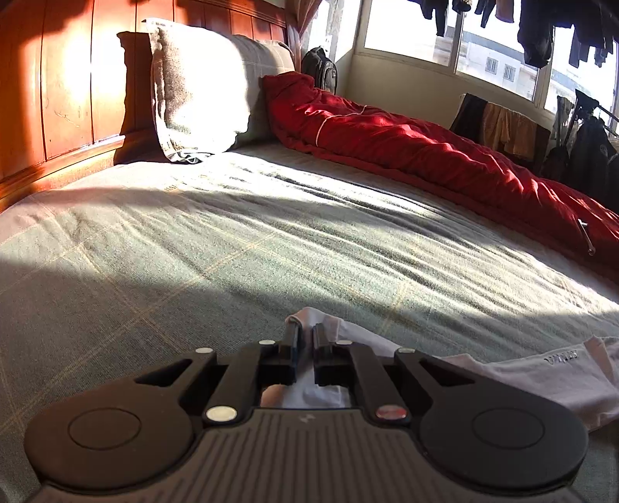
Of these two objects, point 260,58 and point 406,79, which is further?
point 406,79

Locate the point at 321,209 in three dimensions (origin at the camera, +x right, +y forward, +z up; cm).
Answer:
(2.4, 44.3, 8.1)

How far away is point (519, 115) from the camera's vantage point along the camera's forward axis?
1.16 meters

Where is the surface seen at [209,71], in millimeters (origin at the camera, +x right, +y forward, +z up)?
(-234, 559, 459)

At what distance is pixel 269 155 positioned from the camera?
69.7 centimetres

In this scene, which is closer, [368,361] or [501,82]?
[368,361]

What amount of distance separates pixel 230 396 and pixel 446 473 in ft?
0.17

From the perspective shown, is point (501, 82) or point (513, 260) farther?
point (501, 82)

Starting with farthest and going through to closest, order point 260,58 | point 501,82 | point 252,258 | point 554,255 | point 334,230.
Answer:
point 501,82 → point 260,58 → point 554,255 → point 334,230 → point 252,258

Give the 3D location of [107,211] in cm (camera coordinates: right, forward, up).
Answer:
(-28.4, 33.9, 7.2)

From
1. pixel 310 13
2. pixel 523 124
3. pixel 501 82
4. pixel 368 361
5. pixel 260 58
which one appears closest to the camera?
pixel 368 361

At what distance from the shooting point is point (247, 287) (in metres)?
0.26

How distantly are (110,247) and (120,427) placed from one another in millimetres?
292

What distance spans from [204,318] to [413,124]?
97.3 centimetres

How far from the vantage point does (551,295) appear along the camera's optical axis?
1.123ft

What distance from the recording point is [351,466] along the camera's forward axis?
0.142 ft

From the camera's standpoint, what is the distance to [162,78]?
486 mm

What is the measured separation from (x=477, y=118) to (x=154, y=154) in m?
1.64

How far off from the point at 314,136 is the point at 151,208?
51.0 cm

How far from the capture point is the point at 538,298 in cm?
32.8

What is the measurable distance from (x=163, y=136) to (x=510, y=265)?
73.3cm

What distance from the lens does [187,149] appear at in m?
0.59

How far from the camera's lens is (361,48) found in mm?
1872
